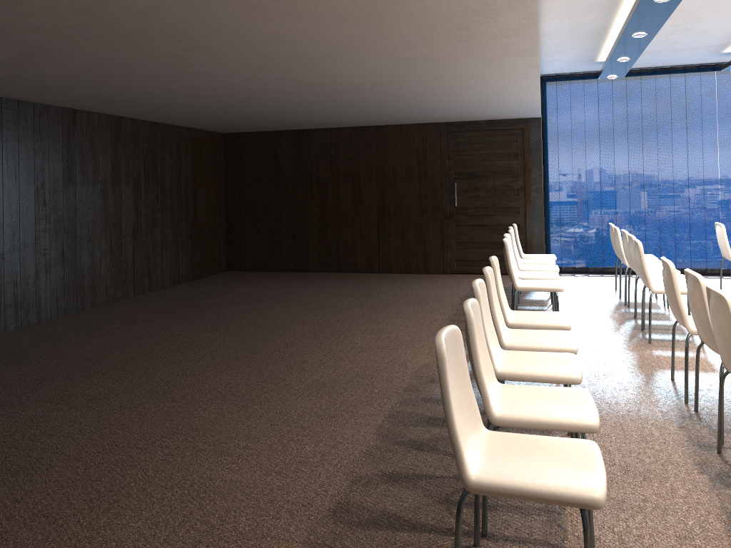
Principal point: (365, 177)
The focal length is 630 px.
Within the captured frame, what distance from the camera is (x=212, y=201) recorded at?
10.7 metres

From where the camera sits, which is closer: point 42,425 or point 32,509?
point 32,509

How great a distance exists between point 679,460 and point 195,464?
247cm

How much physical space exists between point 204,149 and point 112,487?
7873 millimetres

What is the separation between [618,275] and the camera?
9.52 meters

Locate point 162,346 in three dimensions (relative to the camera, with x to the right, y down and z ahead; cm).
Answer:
(-187, 156, 577)

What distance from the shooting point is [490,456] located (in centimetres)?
222

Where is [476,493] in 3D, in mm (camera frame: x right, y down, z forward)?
(355, 1010, 1999)

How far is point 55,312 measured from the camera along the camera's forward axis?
7208 millimetres

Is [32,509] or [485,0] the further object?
[485,0]

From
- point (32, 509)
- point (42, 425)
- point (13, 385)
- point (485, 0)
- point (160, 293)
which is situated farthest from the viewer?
point (160, 293)

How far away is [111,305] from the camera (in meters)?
7.93

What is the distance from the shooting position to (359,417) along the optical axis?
3.86 m

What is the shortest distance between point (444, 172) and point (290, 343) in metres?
5.02

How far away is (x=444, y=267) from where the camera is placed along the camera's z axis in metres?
10.1

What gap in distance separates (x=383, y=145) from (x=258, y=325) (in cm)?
454

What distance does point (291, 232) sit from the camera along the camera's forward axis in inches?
425

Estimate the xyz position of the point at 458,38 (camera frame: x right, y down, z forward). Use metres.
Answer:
(0.66, -0.98, 4.41)

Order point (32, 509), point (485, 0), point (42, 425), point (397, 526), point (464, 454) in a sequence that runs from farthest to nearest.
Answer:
point (42, 425) > point (485, 0) > point (32, 509) > point (397, 526) > point (464, 454)

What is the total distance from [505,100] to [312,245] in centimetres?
452

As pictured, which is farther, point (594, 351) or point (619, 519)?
point (594, 351)

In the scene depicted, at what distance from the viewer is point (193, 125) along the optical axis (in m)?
9.85

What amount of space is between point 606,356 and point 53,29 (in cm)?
475
